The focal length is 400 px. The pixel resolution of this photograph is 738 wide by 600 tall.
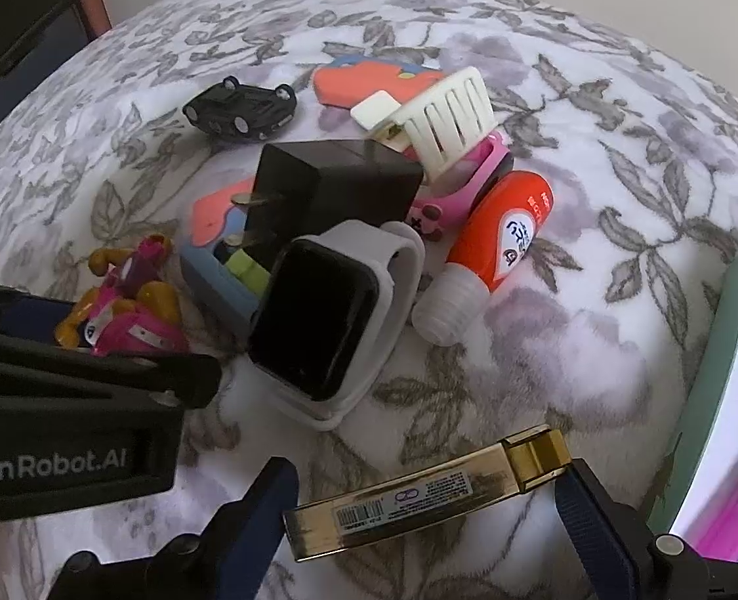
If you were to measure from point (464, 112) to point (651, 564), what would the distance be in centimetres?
15.7

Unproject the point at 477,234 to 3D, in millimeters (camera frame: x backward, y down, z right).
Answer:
(-130, -23, 36)

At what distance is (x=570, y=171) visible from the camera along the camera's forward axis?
0.171 metres

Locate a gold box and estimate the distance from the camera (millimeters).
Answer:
[428, 491], 96 millimeters

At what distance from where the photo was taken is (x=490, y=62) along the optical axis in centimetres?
21.8

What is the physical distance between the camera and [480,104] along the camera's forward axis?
0.486 ft

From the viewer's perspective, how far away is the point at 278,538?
0.309 ft

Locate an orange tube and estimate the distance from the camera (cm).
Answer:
[500,239], 12.9 cm

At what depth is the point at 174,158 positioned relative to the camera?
0.699 ft

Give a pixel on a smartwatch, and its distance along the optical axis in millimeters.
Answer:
(330, 317), 98 millimeters

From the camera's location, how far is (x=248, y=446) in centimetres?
12.6

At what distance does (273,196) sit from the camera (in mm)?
111

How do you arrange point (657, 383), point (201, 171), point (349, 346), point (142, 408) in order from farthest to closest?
point (201, 171) > point (657, 383) > point (349, 346) > point (142, 408)

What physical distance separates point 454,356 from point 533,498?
5.4 cm

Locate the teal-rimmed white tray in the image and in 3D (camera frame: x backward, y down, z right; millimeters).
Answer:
(737, 350), at (-88, 12, 115)

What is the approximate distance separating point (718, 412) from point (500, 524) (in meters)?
0.076

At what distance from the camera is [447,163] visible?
14.5 cm

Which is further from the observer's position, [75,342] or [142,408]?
[75,342]

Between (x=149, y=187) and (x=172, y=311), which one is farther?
(x=149, y=187)

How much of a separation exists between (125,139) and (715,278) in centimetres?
36.7

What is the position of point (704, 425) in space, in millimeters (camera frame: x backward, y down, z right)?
(-84, 34, 97)
